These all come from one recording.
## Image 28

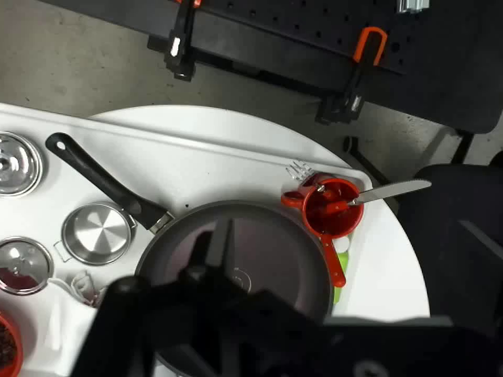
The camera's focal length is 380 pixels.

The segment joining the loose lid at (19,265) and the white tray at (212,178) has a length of 32.9 cm.
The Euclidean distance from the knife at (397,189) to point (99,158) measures 44.3 cm.
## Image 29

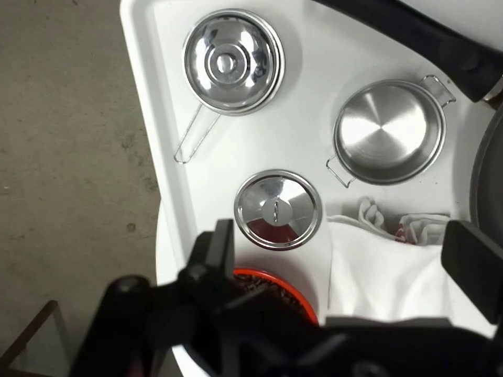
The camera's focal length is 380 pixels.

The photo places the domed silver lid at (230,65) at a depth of 36.4 cm.
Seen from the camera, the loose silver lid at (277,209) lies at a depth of 43.3 cm.
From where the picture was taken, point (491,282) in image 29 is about 12.7 cm away.
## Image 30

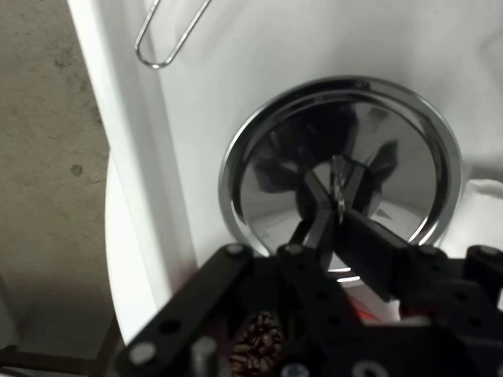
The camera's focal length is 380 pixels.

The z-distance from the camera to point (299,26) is 19.0 cm.
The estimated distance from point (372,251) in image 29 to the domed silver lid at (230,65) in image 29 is 22.4 cm.
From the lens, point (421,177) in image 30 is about 19.6 cm away.
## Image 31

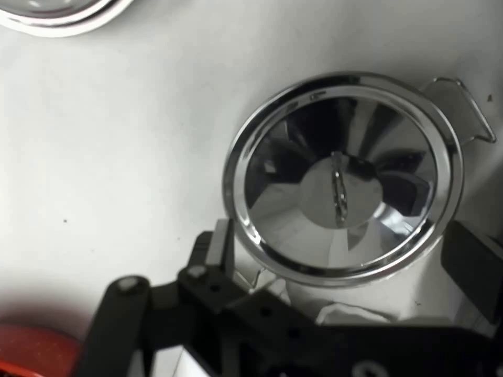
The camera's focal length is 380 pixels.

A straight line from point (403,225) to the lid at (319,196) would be 3.9 cm long.
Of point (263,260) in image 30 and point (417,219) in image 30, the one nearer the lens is point (263,260) in image 30.
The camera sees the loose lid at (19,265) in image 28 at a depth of 61.3 cm.
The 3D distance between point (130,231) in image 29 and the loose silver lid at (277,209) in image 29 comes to 107.6 cm.
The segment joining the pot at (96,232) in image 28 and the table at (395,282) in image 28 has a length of 49.8 cm.
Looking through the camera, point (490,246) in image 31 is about 13.2 cm away.
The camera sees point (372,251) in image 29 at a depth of 36.9 cm.
